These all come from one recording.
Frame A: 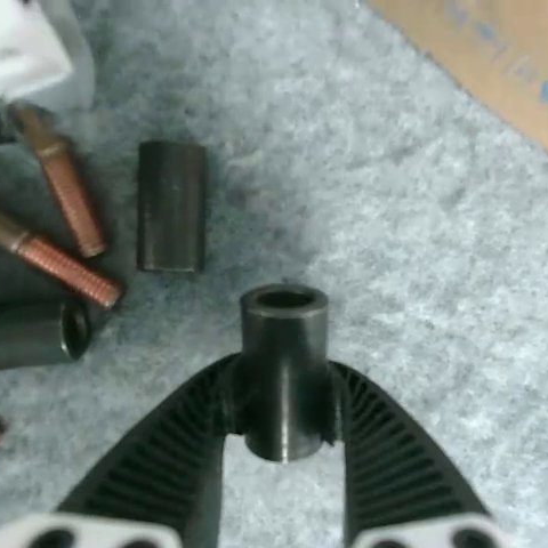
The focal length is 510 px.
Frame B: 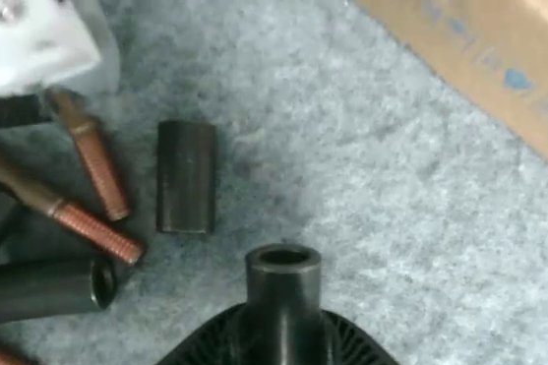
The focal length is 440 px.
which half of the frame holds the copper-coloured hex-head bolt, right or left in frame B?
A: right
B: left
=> B: left
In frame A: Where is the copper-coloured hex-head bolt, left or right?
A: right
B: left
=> B: left
